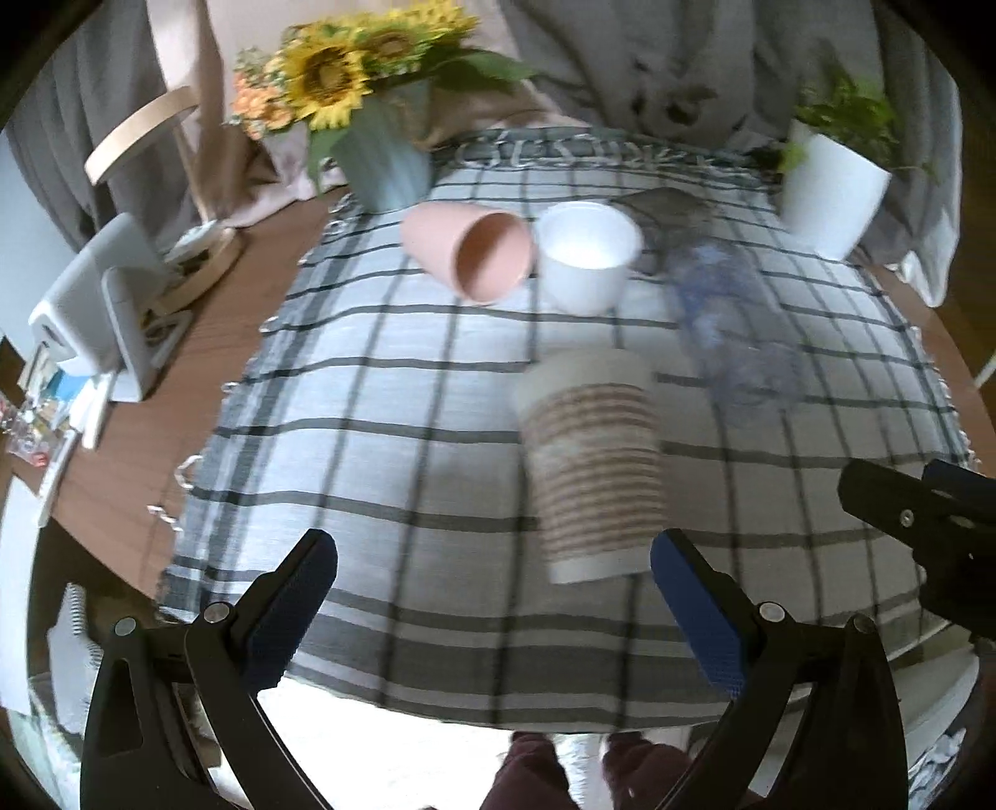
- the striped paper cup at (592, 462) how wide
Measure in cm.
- Approximately 6.1 cm
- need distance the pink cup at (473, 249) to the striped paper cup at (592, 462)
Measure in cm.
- Approximately 20.4 cm
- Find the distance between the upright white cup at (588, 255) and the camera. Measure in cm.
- Approximately 22.5 cm
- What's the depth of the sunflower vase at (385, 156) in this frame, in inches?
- Approximately 13.1 in
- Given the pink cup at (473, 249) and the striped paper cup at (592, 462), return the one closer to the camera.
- The striped paper cup
